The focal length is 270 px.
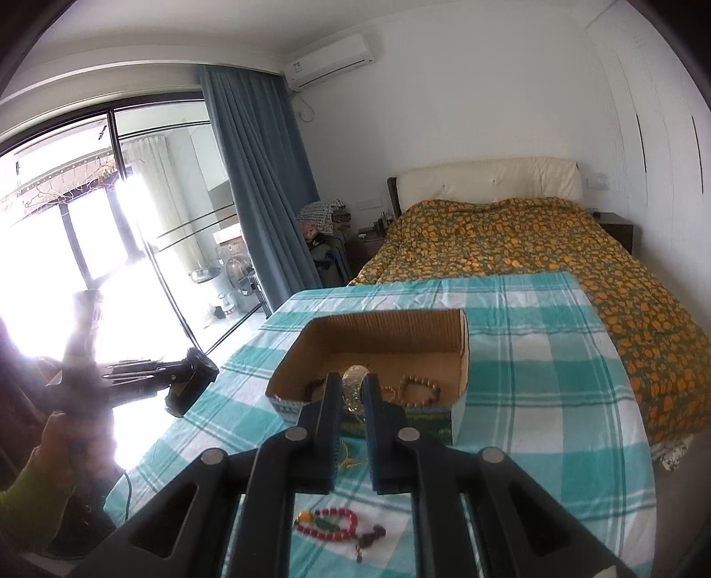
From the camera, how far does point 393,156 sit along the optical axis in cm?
217.0

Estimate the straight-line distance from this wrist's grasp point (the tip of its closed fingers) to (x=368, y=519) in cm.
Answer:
24.9

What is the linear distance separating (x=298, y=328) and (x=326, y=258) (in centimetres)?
174.9

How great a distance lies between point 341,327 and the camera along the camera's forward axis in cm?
52.0

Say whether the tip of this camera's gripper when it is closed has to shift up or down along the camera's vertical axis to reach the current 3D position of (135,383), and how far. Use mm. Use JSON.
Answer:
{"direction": "down", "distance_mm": 27}

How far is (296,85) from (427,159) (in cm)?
146.3

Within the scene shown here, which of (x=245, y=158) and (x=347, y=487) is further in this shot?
(x=245, y=158)

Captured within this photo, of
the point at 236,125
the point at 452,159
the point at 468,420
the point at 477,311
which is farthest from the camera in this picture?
the point at 452,159

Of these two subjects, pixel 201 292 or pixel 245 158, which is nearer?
pixel 245 158

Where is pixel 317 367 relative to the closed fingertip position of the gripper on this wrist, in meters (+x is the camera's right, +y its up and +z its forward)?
(-0.065, -0.081, 0.401)

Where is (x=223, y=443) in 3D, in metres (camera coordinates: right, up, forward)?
(-0.231, -0.247, 0.413)

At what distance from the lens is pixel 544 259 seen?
3.950 ft

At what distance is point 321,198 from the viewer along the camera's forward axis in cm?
270.2

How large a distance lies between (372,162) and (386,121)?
427mm

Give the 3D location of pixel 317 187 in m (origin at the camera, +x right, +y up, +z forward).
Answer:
(-0.350, 1.256, 2.656)

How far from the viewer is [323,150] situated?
7.859 feet

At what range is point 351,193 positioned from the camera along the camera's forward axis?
254.5cm

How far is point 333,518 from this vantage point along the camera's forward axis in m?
0.263

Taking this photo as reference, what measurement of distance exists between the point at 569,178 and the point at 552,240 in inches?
30.93

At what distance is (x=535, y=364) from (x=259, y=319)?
222.0cm

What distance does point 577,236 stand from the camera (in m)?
1.292

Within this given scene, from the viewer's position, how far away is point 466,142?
6.061 feet

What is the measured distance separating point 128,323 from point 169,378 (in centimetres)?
286.9

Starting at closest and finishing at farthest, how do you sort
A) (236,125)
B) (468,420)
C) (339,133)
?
(468,420) < (236,125) < (339,133)

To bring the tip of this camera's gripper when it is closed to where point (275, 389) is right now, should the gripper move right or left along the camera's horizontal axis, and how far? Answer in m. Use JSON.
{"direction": "left", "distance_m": 0.122}

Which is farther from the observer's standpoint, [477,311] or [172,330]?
[172,330]

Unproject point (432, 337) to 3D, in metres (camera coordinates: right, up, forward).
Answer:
(0.144, -0.052, 0.464)
